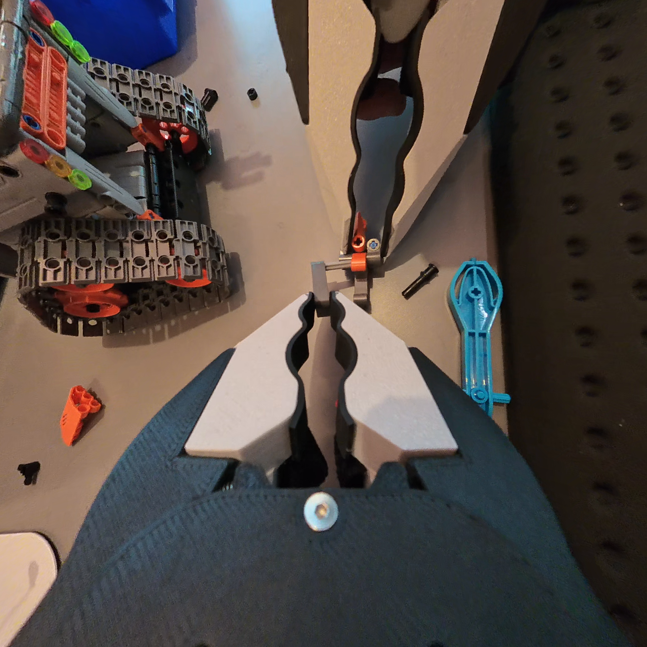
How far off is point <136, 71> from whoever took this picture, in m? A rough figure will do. Close to 0.18 metres.
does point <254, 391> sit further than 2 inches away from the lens Yes
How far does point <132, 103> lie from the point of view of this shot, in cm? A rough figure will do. I'd estimate 17 centimetres.
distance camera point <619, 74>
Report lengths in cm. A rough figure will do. 14 centimetres or so.
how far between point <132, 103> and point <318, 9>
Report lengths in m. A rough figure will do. About 0.14 metres apart.
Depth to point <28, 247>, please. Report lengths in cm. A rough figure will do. 14 centimetres or so.
